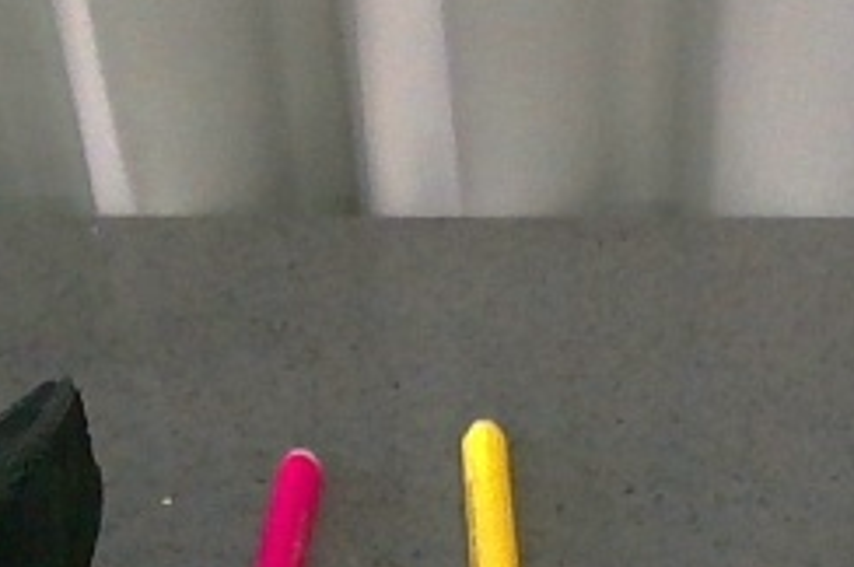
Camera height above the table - 355mm
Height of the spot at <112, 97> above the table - 67mm
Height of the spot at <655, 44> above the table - 68mm
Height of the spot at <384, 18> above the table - 101mm
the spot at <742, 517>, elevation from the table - 0mm
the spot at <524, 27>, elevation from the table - 92mm
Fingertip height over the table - 287mm
